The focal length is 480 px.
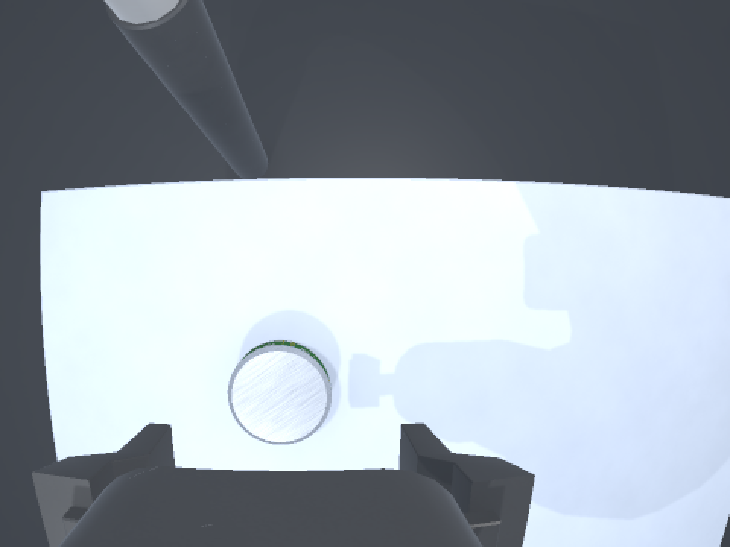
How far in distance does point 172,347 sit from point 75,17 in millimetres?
1310

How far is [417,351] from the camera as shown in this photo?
41.6cm

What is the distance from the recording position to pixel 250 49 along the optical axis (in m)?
1.174

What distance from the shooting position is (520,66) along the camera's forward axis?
1.259 metres

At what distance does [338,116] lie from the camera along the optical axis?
120.4 centimetres

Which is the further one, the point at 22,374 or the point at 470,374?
the point at 22,374

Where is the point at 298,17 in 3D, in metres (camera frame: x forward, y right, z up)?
(1.187, -0.171, 0.713)

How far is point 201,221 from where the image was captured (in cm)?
39.4

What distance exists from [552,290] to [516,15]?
1182 mm

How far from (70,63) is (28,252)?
0.574 meters

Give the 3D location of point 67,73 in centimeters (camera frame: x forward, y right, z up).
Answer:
(111.4, -85.3, 58.9)

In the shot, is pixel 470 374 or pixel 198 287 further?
pixel 470 374

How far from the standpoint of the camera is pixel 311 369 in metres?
0.371

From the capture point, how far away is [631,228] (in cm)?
44.0

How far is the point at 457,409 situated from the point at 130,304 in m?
0.311

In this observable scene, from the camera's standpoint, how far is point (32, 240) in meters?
1.112
